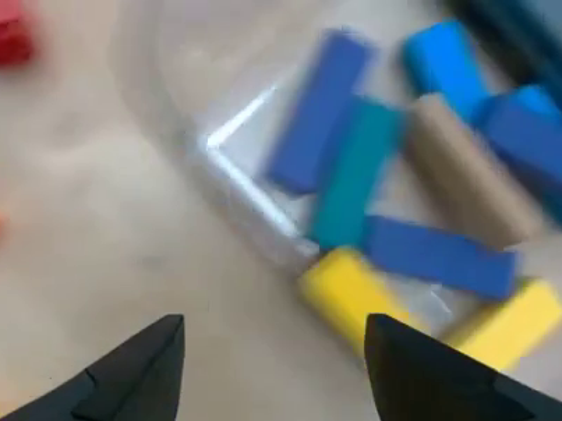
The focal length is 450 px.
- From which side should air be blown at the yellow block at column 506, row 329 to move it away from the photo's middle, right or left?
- Left
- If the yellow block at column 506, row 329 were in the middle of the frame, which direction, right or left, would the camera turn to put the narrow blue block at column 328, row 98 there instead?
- Left
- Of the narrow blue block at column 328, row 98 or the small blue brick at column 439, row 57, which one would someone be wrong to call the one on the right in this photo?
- The narrow blue block
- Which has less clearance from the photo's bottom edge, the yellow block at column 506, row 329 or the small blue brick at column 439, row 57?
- The yellow block
